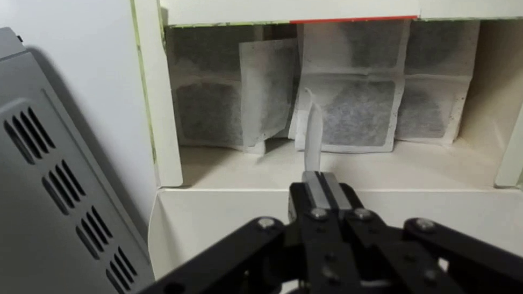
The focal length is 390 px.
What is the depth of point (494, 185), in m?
0.265
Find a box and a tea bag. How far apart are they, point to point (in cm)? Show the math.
Box: pixel (451, 184), depth ≈ 27.1 cm
Tea bag: pixel (356, 98), depth ≈ 29.3 cm
Difference across the image ≈ 8.6 cm
Depth difference = 29.3 - 27.1 = 2.2 cm
Distance = √(difference across the image² + depth difference²) = √(8.6² + 2.2²) = 8.9 cm
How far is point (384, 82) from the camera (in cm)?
28.6
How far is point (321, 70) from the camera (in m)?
0.284
